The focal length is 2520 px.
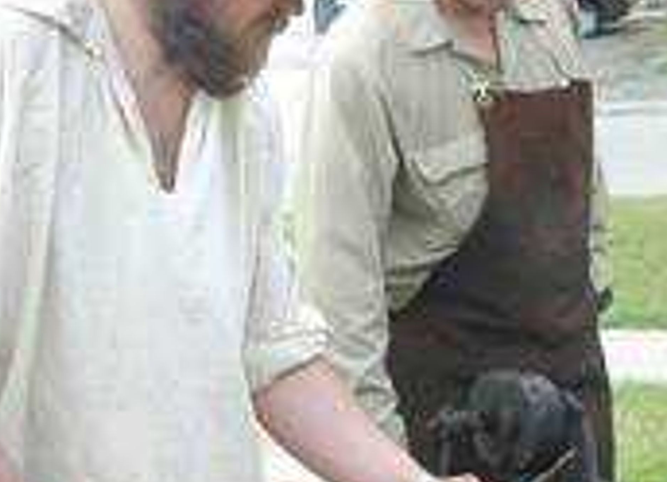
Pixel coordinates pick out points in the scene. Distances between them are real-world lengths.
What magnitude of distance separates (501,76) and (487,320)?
393mm

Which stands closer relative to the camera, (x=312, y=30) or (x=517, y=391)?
(x=517, y=391)

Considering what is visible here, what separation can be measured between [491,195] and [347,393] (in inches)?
29.4

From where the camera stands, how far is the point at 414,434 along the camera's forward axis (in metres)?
4.10

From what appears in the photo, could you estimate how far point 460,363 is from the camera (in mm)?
4070

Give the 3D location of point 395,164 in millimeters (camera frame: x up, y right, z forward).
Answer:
(120, 97, 3940)

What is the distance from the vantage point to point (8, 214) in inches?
112

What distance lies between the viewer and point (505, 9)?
406 cm

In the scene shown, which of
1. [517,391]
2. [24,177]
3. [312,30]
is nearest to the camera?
[24,177]

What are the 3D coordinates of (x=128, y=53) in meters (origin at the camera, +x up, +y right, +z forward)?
(0.22, -0.24, 2.95)

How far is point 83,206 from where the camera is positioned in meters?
2.90

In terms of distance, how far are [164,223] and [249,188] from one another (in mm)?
206

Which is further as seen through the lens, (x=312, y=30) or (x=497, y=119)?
(x=312, y=30)

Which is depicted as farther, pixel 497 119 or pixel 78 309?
pixel 497 119

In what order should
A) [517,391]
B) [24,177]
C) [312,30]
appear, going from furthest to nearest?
[312,30] → [517,391] → [24,177]

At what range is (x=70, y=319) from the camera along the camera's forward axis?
9.54 ft

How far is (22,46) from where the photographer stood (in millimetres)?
2850

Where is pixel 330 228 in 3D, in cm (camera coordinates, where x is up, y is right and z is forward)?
(2, 0, 388)

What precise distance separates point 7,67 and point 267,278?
525 mm

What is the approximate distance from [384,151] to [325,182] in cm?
11

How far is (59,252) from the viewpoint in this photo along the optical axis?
289cm

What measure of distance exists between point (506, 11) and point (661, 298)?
7.03m

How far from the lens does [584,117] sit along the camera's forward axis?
162 inches
